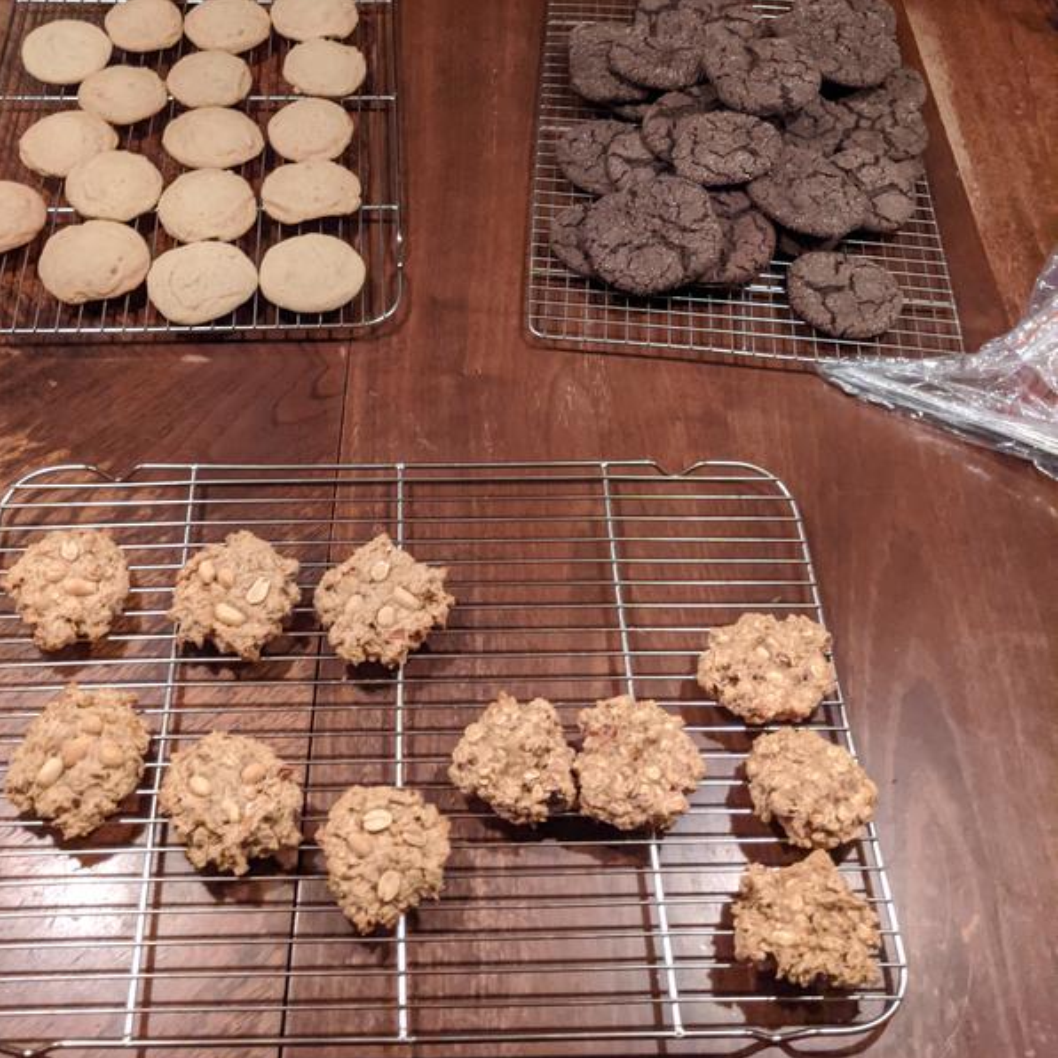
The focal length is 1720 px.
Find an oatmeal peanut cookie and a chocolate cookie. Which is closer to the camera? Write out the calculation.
Oatmeal peanut cookie: at (384, 854), depth ≈ 75.2 cm
Chocolate cookie: at (652, 235), depth ≈ 97.2 cm
Compare the depths: 75.2 < 97.2
Closer to the camera: oatmeal peanut cookie
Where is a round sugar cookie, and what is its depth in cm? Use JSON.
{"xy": [93, 261], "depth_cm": 96.8}
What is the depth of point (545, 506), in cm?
88.5
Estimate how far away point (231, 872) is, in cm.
76.3
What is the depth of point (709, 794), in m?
0.800
